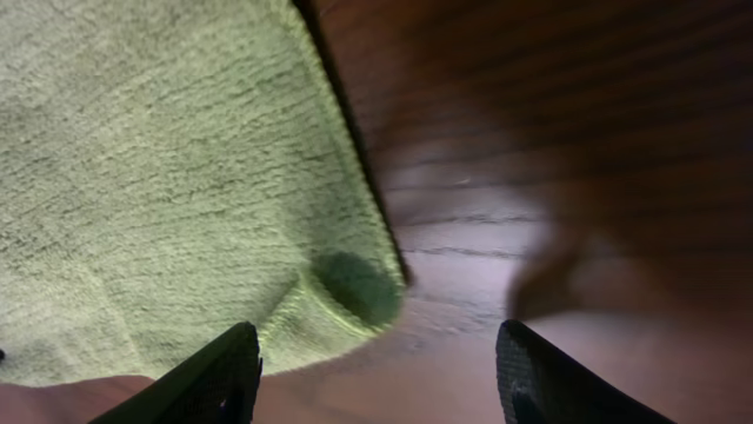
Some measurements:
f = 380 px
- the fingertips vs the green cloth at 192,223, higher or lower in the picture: lower
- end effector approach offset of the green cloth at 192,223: 5 centimeters
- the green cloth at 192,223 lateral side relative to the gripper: left
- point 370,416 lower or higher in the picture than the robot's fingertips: lower
